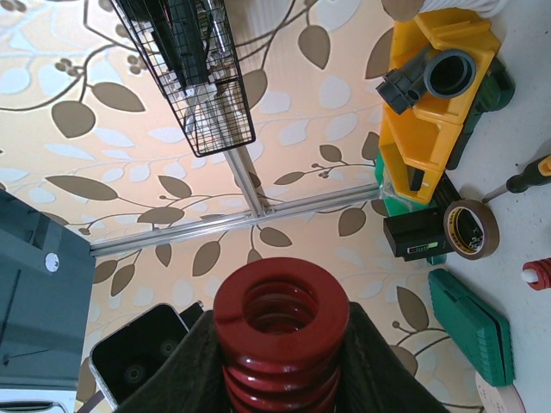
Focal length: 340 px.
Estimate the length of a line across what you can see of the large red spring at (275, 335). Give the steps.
Actual size ~ 2.7 cm
Opposite edges: (218, 335), (343, 335)
Size in pixels = 343 - 218 = 125 px
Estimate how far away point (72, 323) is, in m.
2.400
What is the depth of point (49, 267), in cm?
221.0
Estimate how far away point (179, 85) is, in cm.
46.5
